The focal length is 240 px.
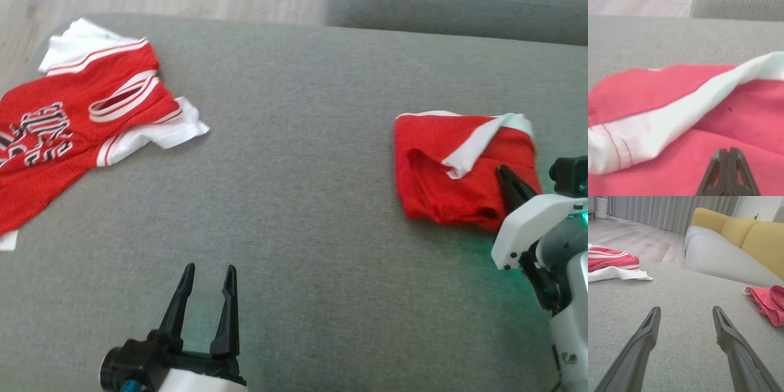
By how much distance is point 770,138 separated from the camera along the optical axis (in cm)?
12.0

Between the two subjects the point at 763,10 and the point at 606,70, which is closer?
the point at 606,70

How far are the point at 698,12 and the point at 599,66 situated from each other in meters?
0.266

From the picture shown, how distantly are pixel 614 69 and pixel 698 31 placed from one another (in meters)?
0.099

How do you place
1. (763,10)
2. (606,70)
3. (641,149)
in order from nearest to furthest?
1. (641,149)
2. (606,70)
3. (763,10)

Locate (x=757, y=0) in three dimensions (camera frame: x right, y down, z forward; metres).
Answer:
(0.119, -0.160, 0.408)

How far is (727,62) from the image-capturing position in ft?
0.735

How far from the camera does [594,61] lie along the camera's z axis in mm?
272

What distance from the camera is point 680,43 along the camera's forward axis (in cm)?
26.6

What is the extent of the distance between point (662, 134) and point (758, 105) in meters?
0.056

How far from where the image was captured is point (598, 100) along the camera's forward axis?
0.142 metres

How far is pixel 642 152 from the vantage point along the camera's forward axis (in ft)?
0.378

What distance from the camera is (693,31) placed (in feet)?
0.926

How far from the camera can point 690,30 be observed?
285mm

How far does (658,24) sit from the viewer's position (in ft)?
1.022

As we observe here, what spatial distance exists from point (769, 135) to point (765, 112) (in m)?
0.015

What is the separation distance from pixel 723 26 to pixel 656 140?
0.657ft

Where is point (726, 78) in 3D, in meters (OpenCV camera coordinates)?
(0.022, -0.011, 0.133)

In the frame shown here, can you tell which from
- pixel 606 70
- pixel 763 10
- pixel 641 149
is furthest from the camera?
pixel 763 10

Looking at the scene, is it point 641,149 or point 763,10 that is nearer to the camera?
point 641,149

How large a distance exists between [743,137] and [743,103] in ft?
0.069

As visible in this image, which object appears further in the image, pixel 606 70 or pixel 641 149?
pixel 606 70

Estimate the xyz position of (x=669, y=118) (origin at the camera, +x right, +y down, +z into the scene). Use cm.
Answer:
(-0.8, 1.1, 12.5)
